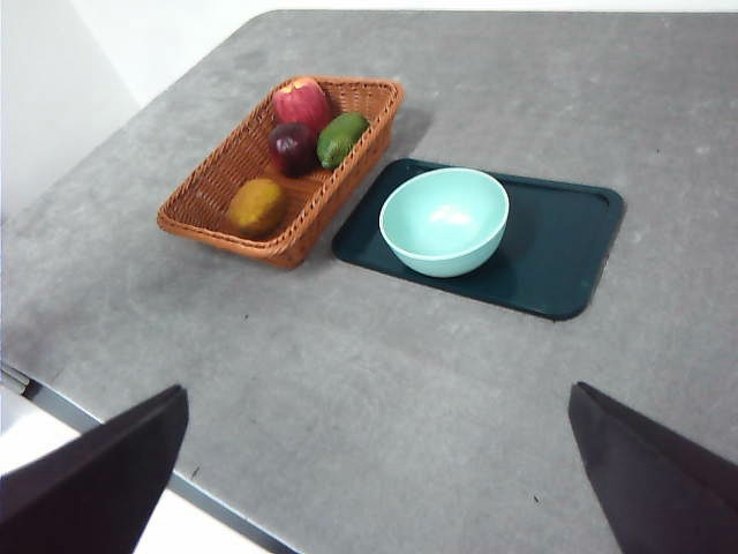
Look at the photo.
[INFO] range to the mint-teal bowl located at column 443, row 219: 0.53 m
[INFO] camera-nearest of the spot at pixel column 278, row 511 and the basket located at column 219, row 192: the spot at pixel column 278, row 511
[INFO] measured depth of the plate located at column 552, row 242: 0.50 m
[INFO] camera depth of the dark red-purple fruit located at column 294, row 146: 0.61 m
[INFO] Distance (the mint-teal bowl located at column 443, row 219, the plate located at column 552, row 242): 0.11 m
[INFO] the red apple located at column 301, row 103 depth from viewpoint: 0.64 m
